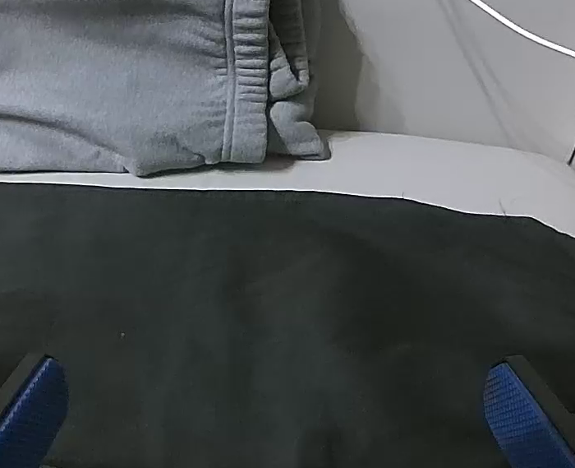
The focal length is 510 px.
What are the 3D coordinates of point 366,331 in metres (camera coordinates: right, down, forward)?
(0.040, 0.049, 0.249)

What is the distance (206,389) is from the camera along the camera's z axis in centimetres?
22.4

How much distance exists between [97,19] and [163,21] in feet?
0.188

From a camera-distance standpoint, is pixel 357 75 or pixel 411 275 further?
pixel 357 75

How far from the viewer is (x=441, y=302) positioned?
0.878ft

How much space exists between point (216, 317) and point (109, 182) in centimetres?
16.3

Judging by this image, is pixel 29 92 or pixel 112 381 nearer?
pixel 112 381

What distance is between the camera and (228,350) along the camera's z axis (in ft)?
0.789

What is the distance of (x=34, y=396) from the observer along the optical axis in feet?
0.293

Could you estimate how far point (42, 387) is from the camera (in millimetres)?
94

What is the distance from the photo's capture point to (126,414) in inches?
8.24

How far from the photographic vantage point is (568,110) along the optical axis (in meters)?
0.450

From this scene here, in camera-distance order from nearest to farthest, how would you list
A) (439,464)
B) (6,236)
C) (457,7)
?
(439,464) < (6,236) < (457,7)

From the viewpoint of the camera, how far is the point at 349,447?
0.206m

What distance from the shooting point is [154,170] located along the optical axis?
366mm

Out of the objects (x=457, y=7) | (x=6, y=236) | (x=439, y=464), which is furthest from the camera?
(x=457, y=7)

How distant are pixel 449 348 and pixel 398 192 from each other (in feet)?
0.549

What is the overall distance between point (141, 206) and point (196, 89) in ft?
0.402

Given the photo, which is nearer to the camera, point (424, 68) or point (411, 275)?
point (411, 275)

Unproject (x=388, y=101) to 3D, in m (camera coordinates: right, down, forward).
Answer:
(0.095, -0.123, 0.455)

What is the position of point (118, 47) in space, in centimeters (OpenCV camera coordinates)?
(-13.5, -15.0, 37.0)

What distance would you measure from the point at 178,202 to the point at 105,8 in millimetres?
177

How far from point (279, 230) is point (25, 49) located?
0.276 m
